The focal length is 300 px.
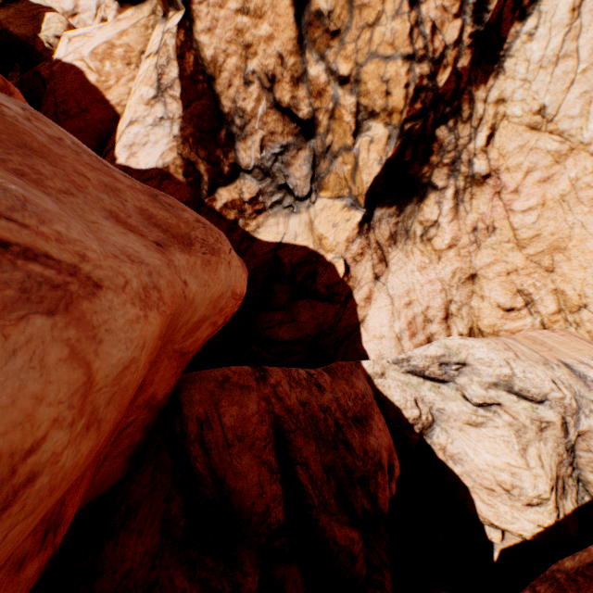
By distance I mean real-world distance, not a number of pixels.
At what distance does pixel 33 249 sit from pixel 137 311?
1.17 m

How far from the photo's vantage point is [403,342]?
1276 cm

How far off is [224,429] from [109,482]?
99.1 inches

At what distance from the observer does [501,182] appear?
12.8 metres

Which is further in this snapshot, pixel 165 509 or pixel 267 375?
pixel 267 375

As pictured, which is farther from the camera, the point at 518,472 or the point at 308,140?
the point at 308,140

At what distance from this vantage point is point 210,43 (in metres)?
13.8

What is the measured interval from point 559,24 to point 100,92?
21149mm

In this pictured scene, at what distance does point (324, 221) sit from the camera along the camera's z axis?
575 inches

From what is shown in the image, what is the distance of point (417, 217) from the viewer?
1467 cm

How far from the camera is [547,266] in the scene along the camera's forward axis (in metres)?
12.9

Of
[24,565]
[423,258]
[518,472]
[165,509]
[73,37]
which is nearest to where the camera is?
[24,565]

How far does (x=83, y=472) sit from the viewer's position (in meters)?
3.35

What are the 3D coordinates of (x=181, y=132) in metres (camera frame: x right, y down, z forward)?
(-5.47, -7.76, 14.07)

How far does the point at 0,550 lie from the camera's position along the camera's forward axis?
6.49 ft

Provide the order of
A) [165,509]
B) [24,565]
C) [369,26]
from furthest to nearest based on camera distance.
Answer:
[369,26], [165,509], [24,565]

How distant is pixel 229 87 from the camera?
14.5m

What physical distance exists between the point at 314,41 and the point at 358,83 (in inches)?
98.2

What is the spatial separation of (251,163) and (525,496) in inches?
707

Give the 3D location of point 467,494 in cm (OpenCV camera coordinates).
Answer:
(615, 712, 1067)

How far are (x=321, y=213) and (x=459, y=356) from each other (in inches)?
349

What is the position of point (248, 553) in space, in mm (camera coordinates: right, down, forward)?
(-1017, 5481, 6320)
